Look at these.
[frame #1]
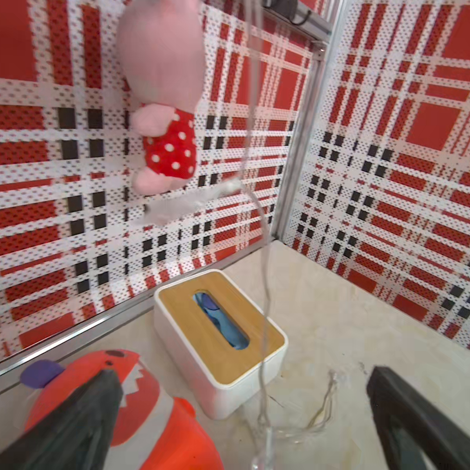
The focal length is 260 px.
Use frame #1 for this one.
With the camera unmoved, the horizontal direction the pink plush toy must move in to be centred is right.
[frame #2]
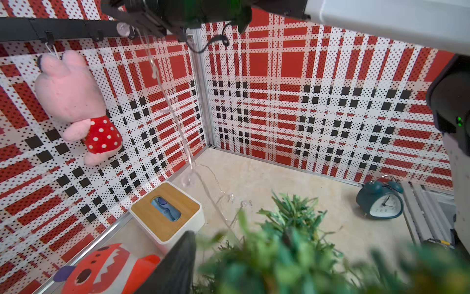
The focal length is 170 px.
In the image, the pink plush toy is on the left.
